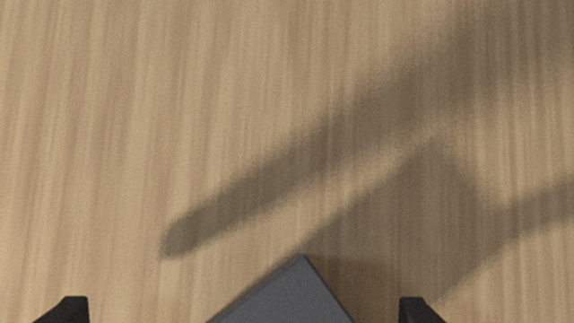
Pixel (253, 321) appears at a camera distance of 0.12 metres.
Pixel (378, 94) is at a depth of 0.17 metres.
The distance between the lens and pixel (110, 169) is 0.16 metres.
